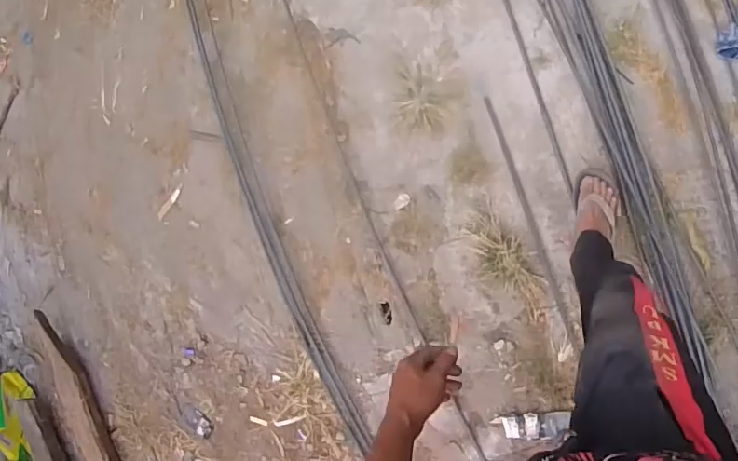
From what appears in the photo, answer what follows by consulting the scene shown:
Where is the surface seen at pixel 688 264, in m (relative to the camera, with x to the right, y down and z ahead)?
(0.720, 0.100, 1.173)

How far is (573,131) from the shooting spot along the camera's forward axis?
1243 millimetres

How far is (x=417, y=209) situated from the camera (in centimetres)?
138.4

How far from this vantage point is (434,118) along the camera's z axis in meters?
1.366

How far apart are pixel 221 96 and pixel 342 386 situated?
0.846 m

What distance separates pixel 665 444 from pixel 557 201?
0.822 metres

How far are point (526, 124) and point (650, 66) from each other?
1.085 ft

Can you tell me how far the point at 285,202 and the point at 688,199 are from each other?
100.8 cm

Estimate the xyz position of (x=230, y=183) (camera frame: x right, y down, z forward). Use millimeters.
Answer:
(-392, -119, 1580)

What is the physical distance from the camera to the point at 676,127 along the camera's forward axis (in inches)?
46.73

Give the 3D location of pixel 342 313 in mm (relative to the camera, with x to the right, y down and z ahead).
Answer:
(-73, 213, 1470)

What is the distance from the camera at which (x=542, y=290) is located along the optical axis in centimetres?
127.7

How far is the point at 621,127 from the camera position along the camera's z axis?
4.003 feet

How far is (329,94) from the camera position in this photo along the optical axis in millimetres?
1462

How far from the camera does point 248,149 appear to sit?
1.545 meters

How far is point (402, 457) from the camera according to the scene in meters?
0.586
